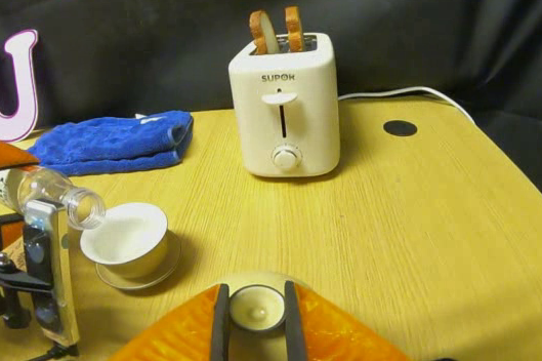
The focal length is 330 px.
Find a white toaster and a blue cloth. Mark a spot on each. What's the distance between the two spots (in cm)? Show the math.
White toaster: at (283, 81), depth ≈ 34.1 cm
Blue cloth: at (100, 145), depth ≈ 52.4 cm
Gap across the image ≈ 30.9 cm
Depth gap = 52.4 − 34.1 = 18.3 cm
Total distance = √(gap across the image² + depth gap²) = √(30.9² + 18.3²) = 35.9 cm
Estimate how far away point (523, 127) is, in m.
0.516
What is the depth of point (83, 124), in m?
0.614
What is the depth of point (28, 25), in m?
0.565
